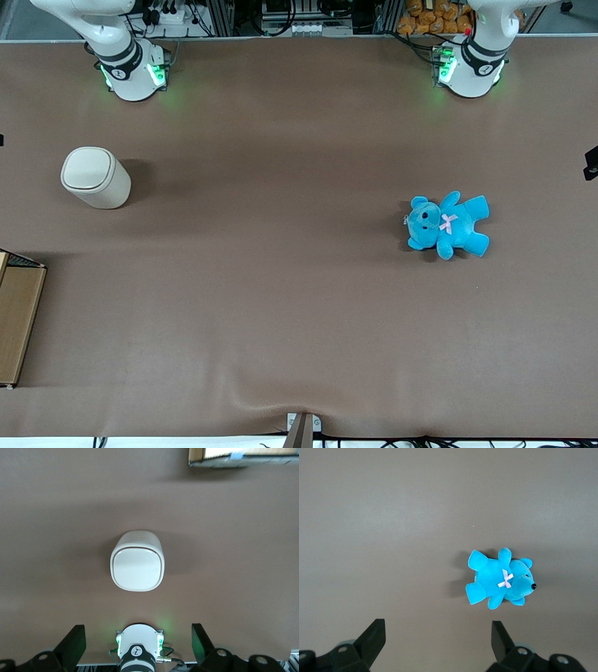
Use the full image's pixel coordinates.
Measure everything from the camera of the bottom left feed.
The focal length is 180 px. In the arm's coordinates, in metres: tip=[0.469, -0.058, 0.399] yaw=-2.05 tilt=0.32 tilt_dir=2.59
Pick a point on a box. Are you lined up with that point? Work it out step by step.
Box: pixel (243, 456)
Going straight down, the gripper lands at: (151, 517)
Error right in the picture ≈ 0.133 m
Error up in the picture ≈ 0.133 m
Picture right, in the arm's axes = (cos(yaw), sin(yaw)) = (cos(-2.05), sin(-2.05)) = (-0.461, -0.887)
Picture up, in the arm's axes = (-sin(yaw), cos(yaw)) = (0.887, -0.461)
Move = error right × picture right + error up × picture up = 0.133 × (-0.461, -0.887) + 0.133 × (0.887, -0.461) = (0.057, -0.179) m
Goal = tip + move = (0.469, -0.058) + (0.057, -0.179) = (0.526, -0.237) m
Distance to move = √(0.057² + (-0.179)²) = 0.188 m
Lined up (within 0.02 m)? 0.188 ≥ 0.02, so no
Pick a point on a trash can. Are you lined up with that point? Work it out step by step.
Trash can: pixel (138, 567)
Going straight down, the gripper lands at: (151, 517)
Error right in the picture ≈ -0.031 m
Error up in the picture ≈ -0.089 m
Picture right, in the arm's axes = (cos(yaw), sin(yaw)) = (cos(-2.05), sin(-2.05)) = (-0.461, -0.887)
Picture up, in the arm's axes = (-sin(yaw), cos(yaw)) = (0.887, -0.461)
Move = error right × picture right + error up × picture up = -0.031 × (-0.461, -0.887) + (-0.089) × (0.887, -0.461) = (-0.065, 0.069) m
Goal = tip + move = (0.469, -0.058) + (-0.065, 0.069) = (0.404, 0.011) m
Distance to move = √((-0.065)² + 0.069²) = 0.095 m
Lined up (within 0.02 m)? 0.095 ≥ 0.02, so no
